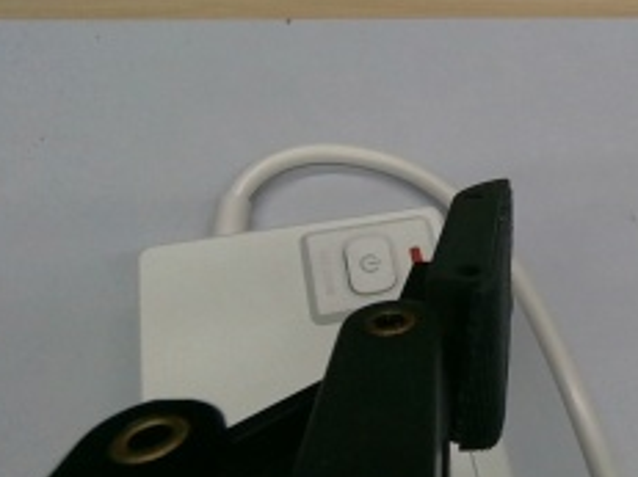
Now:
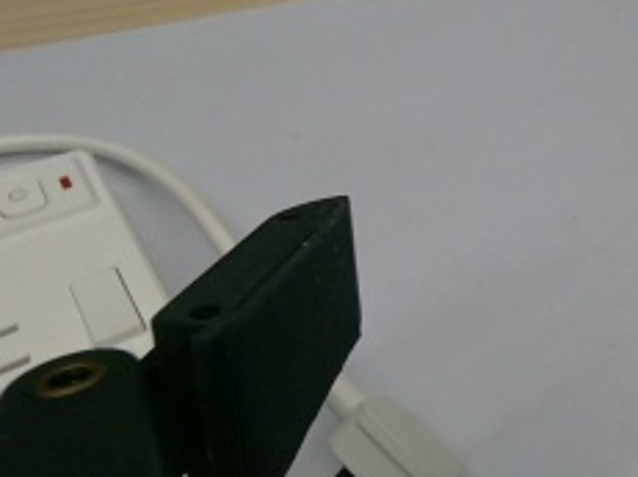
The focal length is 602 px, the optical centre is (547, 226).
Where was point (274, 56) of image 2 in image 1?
[617, 94]
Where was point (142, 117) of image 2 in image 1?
[474, 146]
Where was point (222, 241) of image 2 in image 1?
[579, 401]
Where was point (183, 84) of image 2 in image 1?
[520, 109]
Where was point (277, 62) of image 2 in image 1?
[619, 102]
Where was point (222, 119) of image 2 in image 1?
[556, 171]
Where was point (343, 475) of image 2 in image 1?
out of view
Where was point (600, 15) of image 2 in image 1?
out of view
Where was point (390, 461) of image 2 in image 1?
out of view
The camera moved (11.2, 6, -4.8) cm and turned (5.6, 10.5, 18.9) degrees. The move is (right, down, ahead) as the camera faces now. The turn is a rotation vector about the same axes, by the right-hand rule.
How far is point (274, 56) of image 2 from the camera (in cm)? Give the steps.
Same point in image 1: (617, 94)
Lens distortion: small
Without the rotation = (617, 94) rotated by (-5.6, -10.5, -18.9) degrees = (472, 156)
Shift in x = 472 - 274 = 198 px
Pixels from centre = 472 - 547 = -75 px
Depth = (focal length × move right - pixels from centre × move ahead) / shift = (602 × 11.2 - (-75) × (-4.8)) / 198 = (6742.4 - 360) / 198 = 6382.4 / 198 = 32.2 cm
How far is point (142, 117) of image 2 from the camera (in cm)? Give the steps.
Same point in image 1: (474, 146)
Lens distortion: small
Without the rotation = (474, 146) rotated by (-5.6, -10.5, -18.9) degrees = (348, 250)
Shift in x = 348 - 142 = 206 px
Pixels from centre = 348 - 547 = -199 px
Depth = (focal length × move right - pixels from centre × move ahead) / shift = (602 × 11.2 - (-199) × (-4.8)) / 206 = (6742.4 - 955.2) / 206 = 5787.2 / 206 = 28.1 cm
